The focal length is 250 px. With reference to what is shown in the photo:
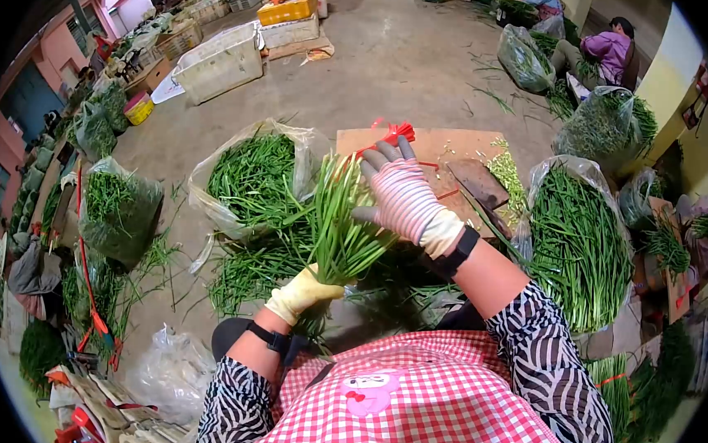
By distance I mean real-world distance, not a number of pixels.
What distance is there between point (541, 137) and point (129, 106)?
9.969 ft

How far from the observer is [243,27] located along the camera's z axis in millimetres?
1343

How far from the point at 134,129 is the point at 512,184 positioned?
103.42 inches

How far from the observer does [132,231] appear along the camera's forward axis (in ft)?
2.896

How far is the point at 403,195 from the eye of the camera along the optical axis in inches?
14.50

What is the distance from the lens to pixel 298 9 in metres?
1.388

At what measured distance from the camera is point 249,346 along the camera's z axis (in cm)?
38.6

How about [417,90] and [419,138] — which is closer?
[419,138]

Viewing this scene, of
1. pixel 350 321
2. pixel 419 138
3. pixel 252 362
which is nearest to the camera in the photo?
pixel 252 362

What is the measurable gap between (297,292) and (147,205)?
1.086 meters

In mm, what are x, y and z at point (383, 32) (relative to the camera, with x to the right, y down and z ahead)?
(265, -1742, 1854)

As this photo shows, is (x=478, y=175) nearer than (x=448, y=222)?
No

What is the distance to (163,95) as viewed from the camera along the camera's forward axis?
5.113 ft

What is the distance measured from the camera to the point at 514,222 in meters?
0.642

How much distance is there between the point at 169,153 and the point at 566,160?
206.8 centimetres

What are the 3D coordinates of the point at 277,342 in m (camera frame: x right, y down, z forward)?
(-0.141, 0.223, 0.416)

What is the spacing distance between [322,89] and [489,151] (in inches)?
43.11

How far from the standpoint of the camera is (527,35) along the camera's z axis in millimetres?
1409

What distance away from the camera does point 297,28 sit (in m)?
1.571

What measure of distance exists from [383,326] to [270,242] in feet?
1.701

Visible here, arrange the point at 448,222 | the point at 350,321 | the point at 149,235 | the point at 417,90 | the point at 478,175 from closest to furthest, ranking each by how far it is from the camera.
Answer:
1. the point at 448,222
2. the point at 478,175
3. the point at 350,321
4. the point at 149,235
5. the point at 417,90

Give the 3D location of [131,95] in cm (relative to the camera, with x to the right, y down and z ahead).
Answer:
(-183.6, -105.0, 127.1)
